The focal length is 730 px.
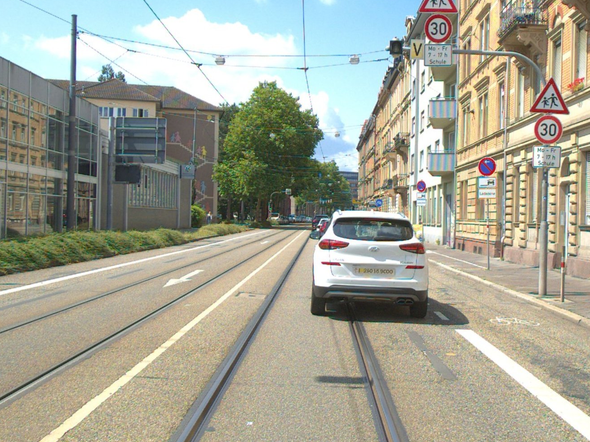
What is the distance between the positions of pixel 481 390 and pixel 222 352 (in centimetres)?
305

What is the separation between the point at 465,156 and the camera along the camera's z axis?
119 ft

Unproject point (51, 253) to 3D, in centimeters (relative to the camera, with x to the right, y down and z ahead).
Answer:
(-683, 88, 2101)

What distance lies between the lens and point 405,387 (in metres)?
6.74

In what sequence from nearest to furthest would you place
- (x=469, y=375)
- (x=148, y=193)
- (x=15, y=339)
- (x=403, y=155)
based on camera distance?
(x=469, y=375) → (x=15, y=339) → (x=148, y=193) → (x=403, y=155)

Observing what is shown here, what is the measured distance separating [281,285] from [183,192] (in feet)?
173

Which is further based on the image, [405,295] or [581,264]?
[581,264]

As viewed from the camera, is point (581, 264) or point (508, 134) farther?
point (508, 134)

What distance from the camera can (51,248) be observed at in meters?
21.6

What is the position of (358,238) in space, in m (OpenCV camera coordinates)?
(0.95, 0.24, 10.77)

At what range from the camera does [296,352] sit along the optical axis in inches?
332

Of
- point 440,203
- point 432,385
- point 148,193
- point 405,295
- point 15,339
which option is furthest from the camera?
point 148,193

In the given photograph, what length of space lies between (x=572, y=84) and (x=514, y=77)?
7.50 meters

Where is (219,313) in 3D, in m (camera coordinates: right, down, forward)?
(-1.18, 1.38, 11.47)

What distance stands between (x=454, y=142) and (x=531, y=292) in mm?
23615

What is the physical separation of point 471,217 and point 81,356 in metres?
28.8

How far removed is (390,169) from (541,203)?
170 ft

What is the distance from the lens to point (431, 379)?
7052mm

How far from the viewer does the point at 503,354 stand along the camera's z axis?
8.57 m

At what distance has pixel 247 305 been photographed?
12.7 m

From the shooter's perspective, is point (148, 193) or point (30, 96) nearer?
point (30, 96)

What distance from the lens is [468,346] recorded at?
905cm

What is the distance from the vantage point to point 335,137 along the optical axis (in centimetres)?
6660
